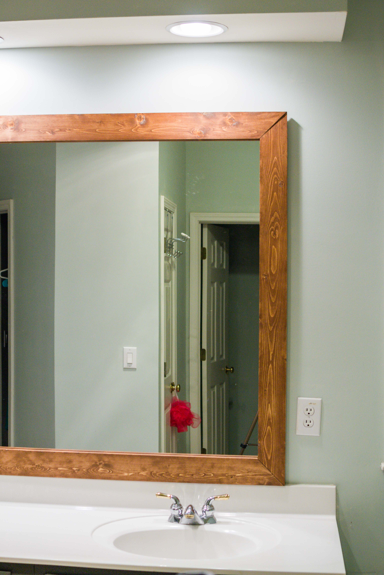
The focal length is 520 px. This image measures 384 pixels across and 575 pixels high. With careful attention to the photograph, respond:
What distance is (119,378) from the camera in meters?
1.62

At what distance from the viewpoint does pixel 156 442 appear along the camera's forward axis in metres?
1.62

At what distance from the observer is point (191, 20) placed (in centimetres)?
143

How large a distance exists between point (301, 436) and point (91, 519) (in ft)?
2.21

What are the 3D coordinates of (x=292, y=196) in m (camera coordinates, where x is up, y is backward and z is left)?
(0.28, -1.59, -0.30)

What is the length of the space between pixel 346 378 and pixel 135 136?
0.98m

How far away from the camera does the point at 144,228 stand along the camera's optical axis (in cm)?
160

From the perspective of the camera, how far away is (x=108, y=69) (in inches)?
64.7

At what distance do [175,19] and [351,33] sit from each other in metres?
0.54

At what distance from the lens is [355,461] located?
5.18 feet

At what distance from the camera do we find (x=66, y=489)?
1.64 m

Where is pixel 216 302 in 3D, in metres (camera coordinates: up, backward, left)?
(-0.05, -1.58, -0.07)

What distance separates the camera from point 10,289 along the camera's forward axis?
65.4 inches

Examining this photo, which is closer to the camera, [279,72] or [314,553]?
[314,553]

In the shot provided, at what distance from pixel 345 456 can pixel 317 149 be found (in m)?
0.93

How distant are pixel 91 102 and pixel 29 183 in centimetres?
32

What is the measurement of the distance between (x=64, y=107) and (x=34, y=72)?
151mm

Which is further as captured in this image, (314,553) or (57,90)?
(57,90)

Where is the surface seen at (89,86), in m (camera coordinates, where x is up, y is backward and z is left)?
(0.64, -1.65, 0.32)

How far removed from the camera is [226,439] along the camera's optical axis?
5.23ft
